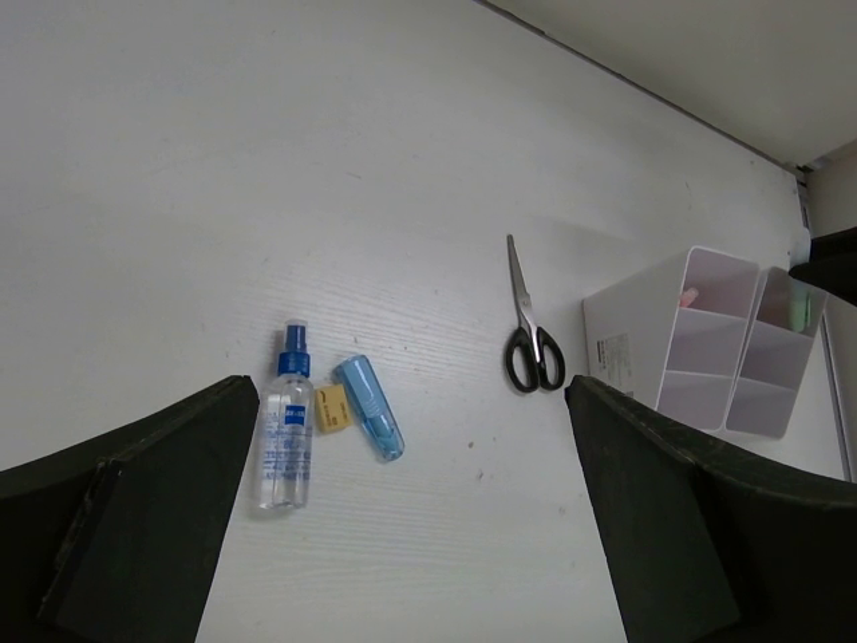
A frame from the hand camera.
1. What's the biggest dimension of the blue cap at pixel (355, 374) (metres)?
about 0.085 metres
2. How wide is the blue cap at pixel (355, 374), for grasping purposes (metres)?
about 0.024 metres
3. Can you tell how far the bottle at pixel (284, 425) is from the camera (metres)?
about 0.350 metres
